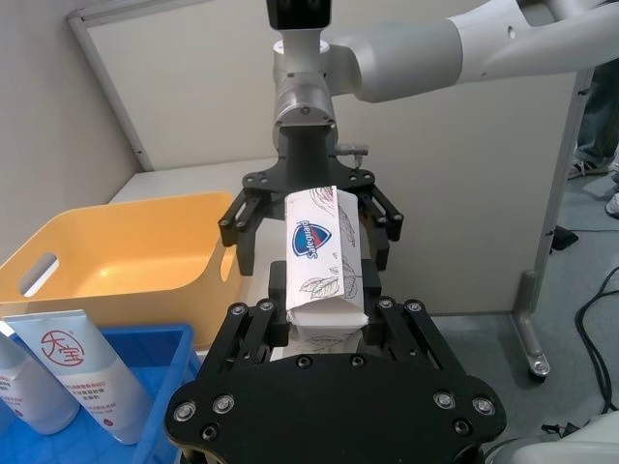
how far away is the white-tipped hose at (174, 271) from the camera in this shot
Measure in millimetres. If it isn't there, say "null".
null

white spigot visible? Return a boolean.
False

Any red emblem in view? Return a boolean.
True

